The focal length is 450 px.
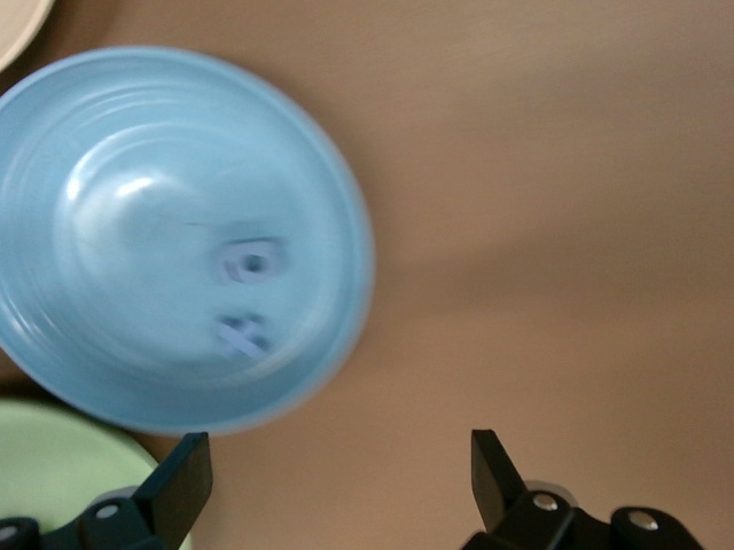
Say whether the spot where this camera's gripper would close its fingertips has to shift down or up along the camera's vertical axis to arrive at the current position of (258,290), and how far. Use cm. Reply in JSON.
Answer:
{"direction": "up", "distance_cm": 5.2}

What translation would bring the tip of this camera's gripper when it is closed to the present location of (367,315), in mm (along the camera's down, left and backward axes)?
(-37, -10, -103)

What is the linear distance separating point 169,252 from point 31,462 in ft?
0.552

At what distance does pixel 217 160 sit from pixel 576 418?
281mm

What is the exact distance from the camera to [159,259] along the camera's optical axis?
0.242 metres

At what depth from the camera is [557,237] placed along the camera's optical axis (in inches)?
10.21

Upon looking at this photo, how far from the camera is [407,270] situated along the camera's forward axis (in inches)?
10.22

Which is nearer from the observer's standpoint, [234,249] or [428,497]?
[234,249]

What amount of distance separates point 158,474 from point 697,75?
0.306m

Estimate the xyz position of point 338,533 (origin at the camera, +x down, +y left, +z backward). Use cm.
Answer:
(18.7, 2.2, -32.1)

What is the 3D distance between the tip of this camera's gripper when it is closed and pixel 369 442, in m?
0.143

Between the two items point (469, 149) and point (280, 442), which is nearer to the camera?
point (469, 149)

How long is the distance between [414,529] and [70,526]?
0.906 feet

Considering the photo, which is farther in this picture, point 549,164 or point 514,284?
point 514,284

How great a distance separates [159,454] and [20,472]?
0.279 ft

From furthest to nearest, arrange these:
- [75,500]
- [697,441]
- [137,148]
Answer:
1. [697,441]
2. [75,500]
3. [137,148]

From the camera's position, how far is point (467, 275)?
26.3cm

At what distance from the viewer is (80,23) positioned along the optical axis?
8.19 inches

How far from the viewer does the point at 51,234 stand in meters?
0.229

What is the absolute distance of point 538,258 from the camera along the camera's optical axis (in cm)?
26.2

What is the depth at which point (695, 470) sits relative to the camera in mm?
325

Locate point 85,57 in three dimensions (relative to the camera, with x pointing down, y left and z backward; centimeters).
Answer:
(-9.4, 12.2, -18.8)

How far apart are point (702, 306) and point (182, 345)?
12.72 inches

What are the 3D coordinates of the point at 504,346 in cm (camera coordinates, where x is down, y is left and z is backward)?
(4.4, -8.5, -28.0)

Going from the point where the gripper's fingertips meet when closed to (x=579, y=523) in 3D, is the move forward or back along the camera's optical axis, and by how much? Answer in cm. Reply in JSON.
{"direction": "back", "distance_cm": 6.3}

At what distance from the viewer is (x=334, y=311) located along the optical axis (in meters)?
0.247

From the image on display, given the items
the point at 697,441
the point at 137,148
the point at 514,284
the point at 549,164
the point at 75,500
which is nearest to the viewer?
the point at 137,148
